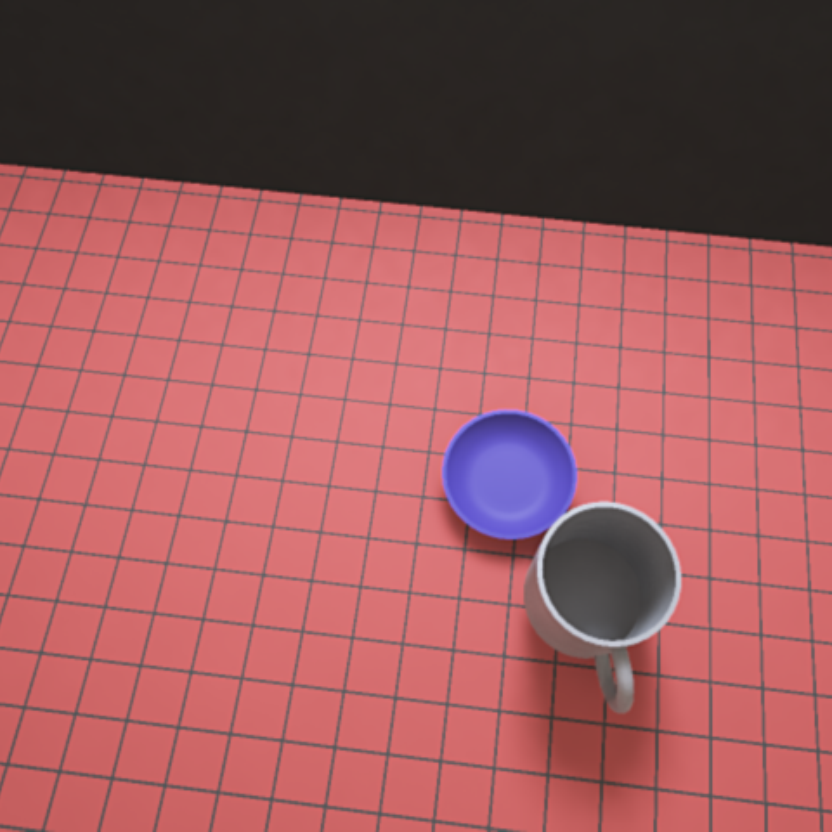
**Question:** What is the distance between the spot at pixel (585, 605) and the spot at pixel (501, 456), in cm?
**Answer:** Approx. 12.4 cm

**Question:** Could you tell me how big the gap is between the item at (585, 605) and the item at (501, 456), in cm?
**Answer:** Approx. 0.8 cm

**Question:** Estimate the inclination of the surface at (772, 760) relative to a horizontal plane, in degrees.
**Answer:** Approx. 0°

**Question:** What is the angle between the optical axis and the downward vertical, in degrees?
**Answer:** Approx. 22°

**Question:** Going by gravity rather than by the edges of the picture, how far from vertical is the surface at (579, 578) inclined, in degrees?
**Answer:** Approx. 90°

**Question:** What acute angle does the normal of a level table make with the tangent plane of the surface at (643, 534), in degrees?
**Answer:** Approx. 0°

